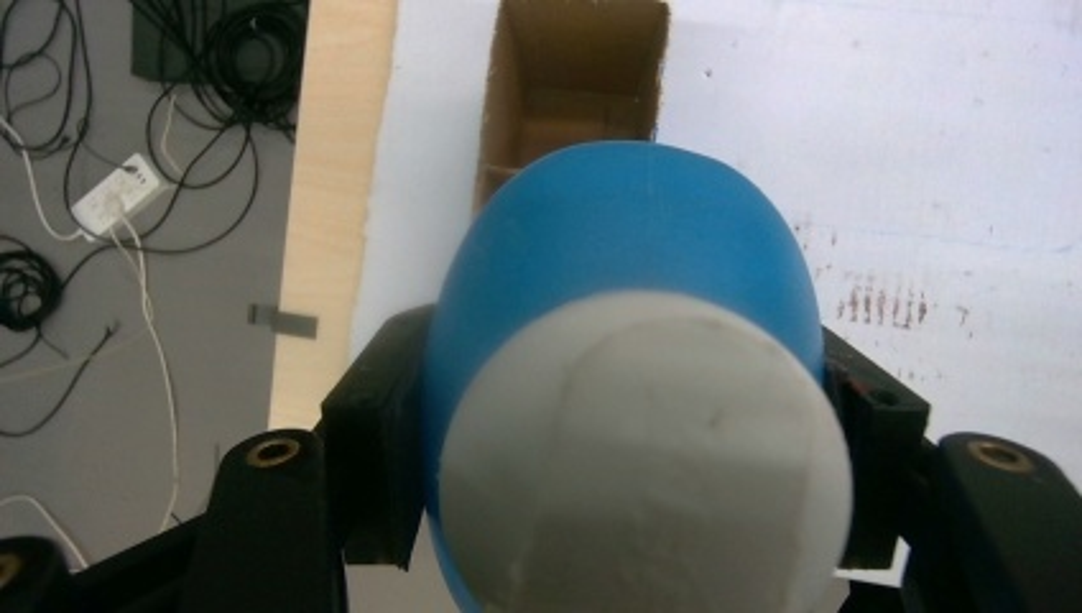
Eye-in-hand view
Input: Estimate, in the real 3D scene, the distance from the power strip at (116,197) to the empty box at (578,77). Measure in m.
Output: The distance is about 1.257 m.
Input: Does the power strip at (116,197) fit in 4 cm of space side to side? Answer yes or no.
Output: No
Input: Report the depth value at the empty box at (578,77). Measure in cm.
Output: 44.4 cm, roughly.
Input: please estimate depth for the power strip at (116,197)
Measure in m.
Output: The camera is 1.227 m from the power strip at (116,197).
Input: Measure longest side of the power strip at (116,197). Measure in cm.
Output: Around 20.2 cm long.
